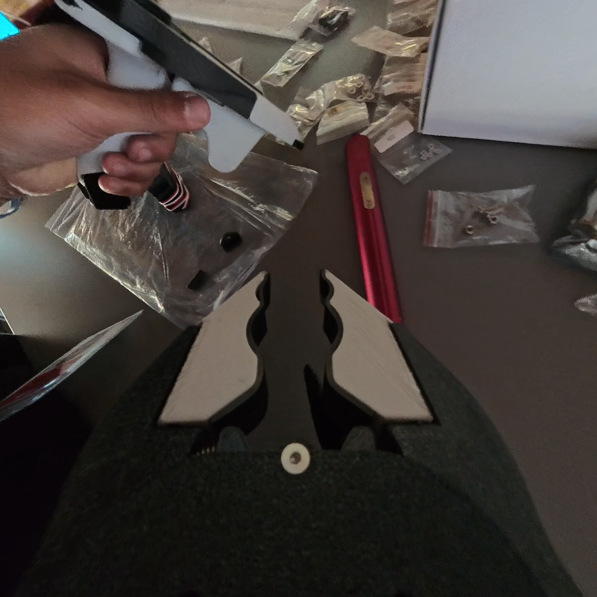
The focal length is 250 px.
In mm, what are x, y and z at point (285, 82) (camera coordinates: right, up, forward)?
(-13, 223, 259)

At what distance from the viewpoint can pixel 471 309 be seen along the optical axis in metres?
0.152

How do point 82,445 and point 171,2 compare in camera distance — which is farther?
point 171,2

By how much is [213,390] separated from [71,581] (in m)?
0.038

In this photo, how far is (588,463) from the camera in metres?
0.119

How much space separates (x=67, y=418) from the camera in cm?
22.3

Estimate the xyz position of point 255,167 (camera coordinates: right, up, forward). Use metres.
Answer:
(-0.041, 0.126, 0.240)

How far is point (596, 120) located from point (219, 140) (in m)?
0.229

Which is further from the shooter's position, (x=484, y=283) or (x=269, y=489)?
(x=484, y=283)

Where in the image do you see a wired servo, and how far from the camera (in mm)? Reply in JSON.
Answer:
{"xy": [174, 190], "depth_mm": 231}

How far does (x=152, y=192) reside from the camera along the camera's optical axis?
224 mm

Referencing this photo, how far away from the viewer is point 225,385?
2.80 inches

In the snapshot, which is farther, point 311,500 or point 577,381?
point 577,381

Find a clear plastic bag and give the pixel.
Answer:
[181, 245]

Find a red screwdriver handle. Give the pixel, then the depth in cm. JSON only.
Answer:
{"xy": [371, 226], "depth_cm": 16.9}

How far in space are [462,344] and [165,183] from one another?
262 millimetres

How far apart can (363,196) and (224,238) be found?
0.119m

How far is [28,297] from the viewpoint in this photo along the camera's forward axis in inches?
11.49

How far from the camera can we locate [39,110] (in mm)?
124

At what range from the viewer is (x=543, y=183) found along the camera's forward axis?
15.9cm
